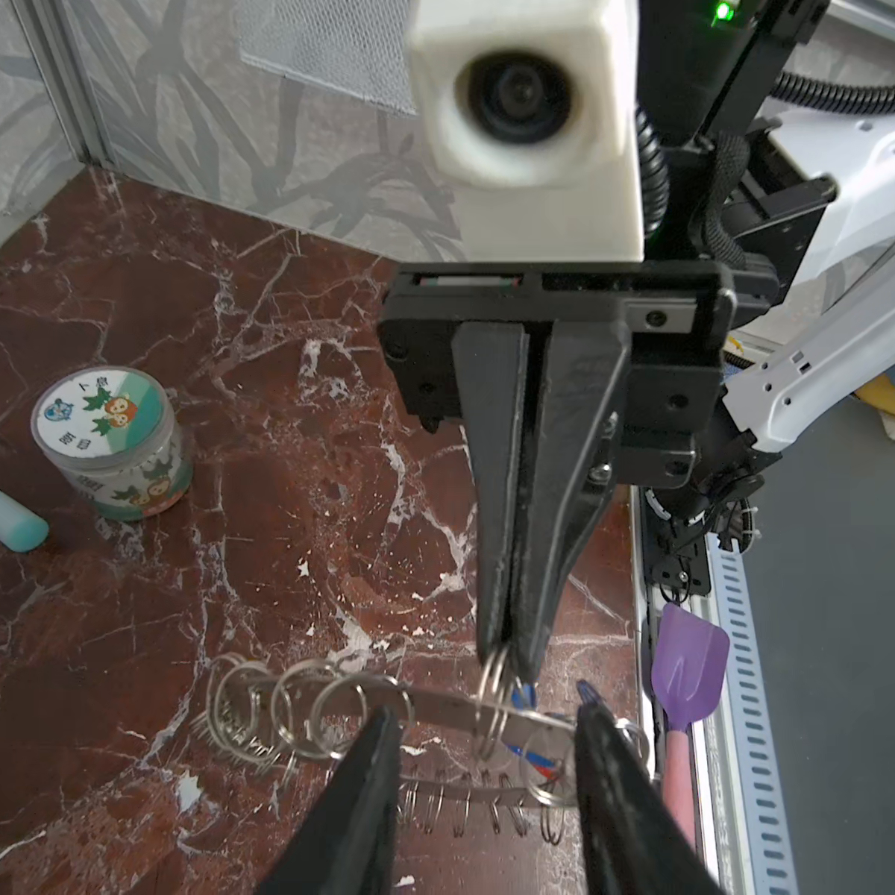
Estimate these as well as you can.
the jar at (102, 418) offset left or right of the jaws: left by 28 cm
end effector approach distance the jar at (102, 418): 28 cm
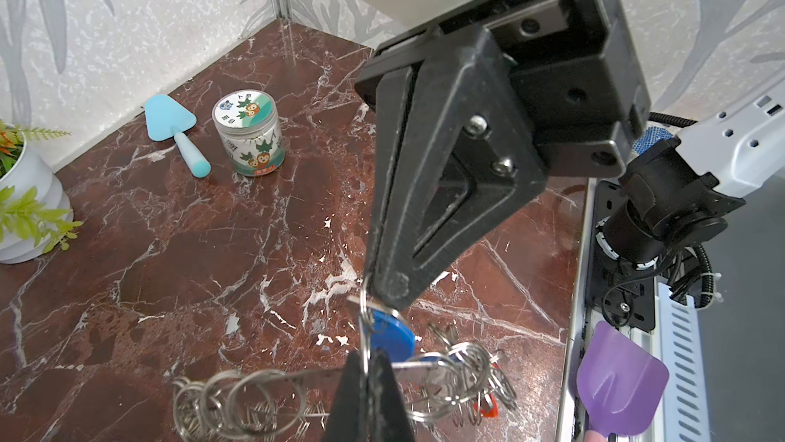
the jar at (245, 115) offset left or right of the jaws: left by 16 cm
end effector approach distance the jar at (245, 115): 37 cm
